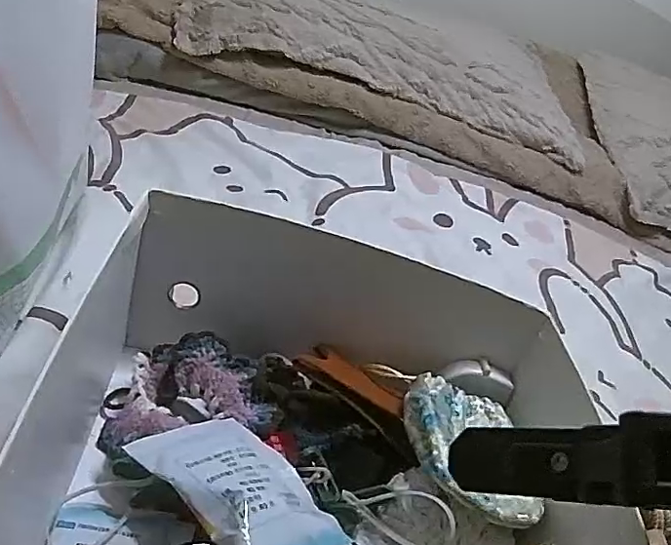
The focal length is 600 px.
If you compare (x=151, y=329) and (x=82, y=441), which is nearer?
(x=82, y=441)

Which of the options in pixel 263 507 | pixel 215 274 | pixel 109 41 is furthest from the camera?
pixel 109 41

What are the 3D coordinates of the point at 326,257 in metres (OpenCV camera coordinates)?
(-0.005, -0.009, 0.356)

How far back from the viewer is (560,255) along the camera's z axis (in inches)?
29.11

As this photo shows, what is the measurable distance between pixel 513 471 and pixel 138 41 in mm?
825

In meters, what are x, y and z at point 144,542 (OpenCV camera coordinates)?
(-0.081, 0.117, 0.232)

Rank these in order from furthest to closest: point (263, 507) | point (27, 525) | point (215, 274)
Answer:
point (215, 274)
point (263, 507)
point (27, 525)

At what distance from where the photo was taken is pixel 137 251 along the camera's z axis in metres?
0.332

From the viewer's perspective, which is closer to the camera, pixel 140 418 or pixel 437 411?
pixel 140 418

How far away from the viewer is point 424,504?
284 mm

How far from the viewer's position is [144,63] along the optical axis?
2.664ft

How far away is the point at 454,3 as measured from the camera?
120.2cm

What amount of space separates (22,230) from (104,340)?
9.1 centimetres

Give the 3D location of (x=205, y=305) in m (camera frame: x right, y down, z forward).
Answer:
(-0.080, 0.020, 0.365)

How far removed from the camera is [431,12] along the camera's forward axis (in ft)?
3.604

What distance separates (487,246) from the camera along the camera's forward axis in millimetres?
690

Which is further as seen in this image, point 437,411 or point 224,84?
point 224,84

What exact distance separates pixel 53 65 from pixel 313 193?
1.201 ft

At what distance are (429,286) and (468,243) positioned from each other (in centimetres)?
33.1

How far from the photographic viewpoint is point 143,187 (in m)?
0.556

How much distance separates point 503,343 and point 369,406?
10.6 centimetres

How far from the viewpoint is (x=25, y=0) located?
264mm

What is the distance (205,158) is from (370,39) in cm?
39.6
